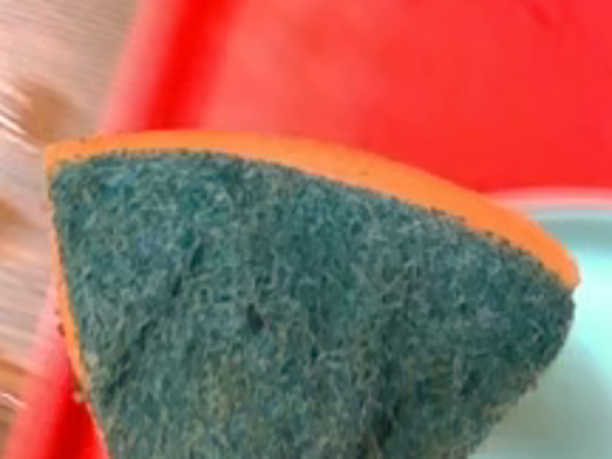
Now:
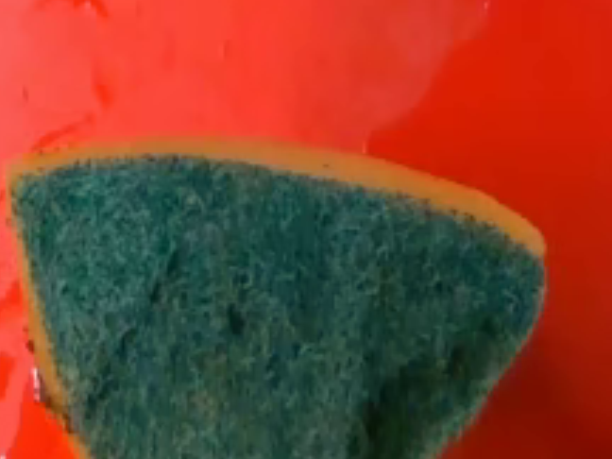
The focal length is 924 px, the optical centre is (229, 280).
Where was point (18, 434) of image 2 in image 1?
out of view
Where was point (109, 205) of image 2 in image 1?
moved
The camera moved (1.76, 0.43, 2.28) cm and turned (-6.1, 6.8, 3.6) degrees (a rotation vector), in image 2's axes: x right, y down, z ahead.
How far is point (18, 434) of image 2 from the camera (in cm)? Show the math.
In image 1: out of view, so can't triangulate
Depth by eye: about 18.3 cm
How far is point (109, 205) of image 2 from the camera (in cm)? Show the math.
In image 1: it moved, so can't triangulate
Depth by eye: about 9.0 cm
